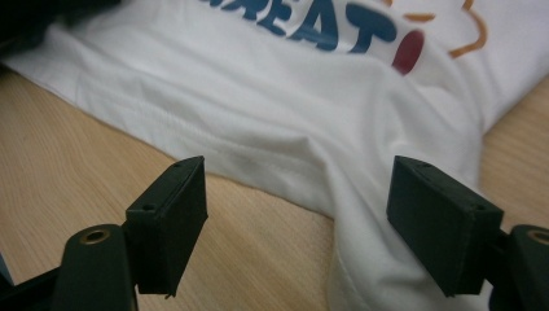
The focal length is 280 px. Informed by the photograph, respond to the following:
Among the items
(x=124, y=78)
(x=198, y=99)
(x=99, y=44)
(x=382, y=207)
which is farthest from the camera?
(x=99, y=44)

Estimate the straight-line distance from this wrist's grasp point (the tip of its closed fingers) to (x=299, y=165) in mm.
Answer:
5

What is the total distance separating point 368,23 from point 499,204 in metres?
0.110

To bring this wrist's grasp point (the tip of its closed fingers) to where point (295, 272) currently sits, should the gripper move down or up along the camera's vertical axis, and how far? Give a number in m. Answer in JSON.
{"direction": "down", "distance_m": 0.041}

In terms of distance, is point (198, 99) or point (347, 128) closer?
point (347, 128)

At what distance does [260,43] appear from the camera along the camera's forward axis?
0.560 feet

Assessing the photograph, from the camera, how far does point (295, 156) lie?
0.118 meters

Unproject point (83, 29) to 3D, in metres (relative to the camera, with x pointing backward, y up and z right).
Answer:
(-0.210, 0.095, -0.143)

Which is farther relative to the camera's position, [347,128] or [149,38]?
[149,38]

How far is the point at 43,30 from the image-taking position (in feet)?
0.706

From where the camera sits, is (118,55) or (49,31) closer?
(118,55)

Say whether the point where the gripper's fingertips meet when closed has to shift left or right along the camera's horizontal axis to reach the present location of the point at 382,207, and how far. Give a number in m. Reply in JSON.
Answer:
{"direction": "right", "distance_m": 0.029}

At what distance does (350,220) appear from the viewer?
9.4cm

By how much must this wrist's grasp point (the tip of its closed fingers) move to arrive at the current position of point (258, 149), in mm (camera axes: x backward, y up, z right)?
(-14, 9, -16)

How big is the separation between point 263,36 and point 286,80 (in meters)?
0.039

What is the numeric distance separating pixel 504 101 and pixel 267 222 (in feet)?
0.398

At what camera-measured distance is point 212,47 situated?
177 mm

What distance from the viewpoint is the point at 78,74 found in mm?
189

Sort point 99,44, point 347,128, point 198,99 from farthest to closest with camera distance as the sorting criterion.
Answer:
point 99,44, point 198,99, point 347,128

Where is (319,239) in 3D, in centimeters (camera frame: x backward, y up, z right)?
(-11.7, -3.5, 1.9)

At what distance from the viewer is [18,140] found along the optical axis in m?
0.175

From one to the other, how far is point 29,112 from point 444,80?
9.70 inches

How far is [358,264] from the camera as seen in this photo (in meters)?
0.087

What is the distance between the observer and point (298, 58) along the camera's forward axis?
159 mm

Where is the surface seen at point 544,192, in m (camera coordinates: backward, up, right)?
(-0.110, -0.015, 0.106)

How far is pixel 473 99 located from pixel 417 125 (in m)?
0.028

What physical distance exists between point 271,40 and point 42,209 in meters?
0.158
